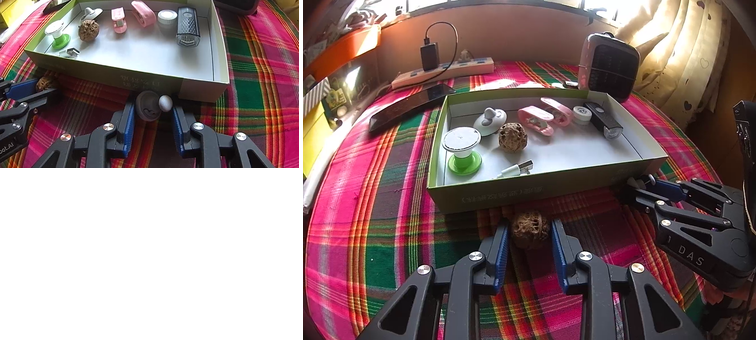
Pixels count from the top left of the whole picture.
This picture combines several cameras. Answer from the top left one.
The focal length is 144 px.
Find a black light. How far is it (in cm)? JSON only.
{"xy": [187, 28], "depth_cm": 15.9}
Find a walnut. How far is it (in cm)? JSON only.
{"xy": [44, 83], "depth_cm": 12.0}
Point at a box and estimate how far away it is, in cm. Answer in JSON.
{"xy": [129, 79], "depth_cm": 11.8}
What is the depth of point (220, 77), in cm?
11.9
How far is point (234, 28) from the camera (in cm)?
20.1
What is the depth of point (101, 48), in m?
0.179
